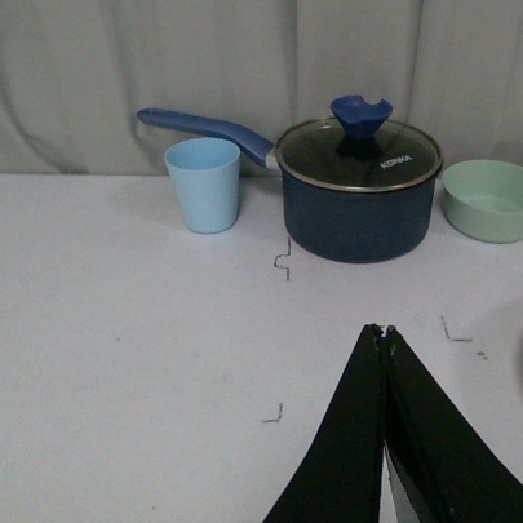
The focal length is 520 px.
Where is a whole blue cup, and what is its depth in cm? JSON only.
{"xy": [198, 177], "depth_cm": 51.3}
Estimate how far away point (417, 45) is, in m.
0.54
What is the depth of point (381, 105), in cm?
51.2
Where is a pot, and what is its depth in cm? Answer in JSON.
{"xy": [358, 149], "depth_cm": 51.9}
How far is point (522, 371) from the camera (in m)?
0.40
